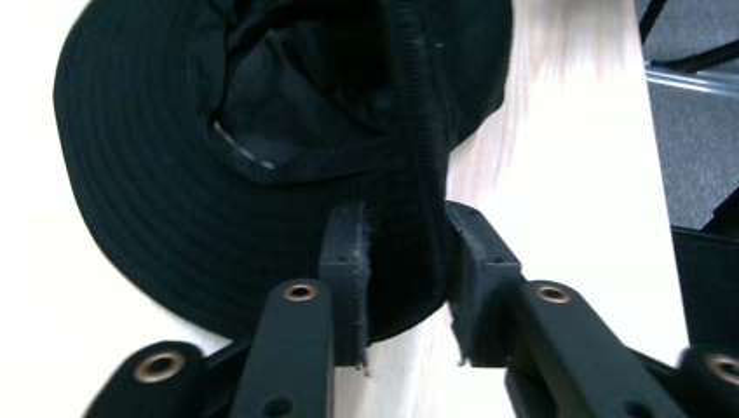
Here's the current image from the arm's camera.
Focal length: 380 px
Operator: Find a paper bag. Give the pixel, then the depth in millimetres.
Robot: can't see any paper bag
Operator: hat visible? Answer yes or no.
Robot: yes
